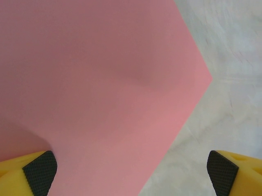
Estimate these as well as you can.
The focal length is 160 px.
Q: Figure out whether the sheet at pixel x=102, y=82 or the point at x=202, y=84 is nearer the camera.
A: The sheet at pixel x=102, y=82
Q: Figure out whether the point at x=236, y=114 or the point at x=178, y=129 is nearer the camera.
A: The point at x=178, y=129
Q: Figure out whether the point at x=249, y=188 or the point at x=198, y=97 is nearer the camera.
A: The point at x=249, y=188
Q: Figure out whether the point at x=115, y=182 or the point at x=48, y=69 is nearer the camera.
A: The point at x=48, y=69
